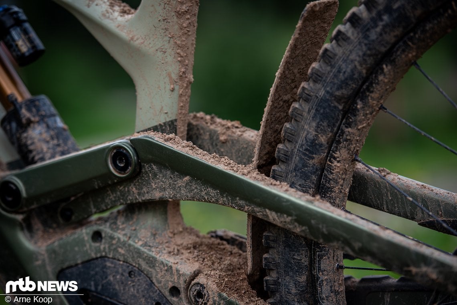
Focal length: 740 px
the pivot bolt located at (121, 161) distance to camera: 514 millimeters
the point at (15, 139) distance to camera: 602 millimeters
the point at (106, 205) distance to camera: 539 millimeters
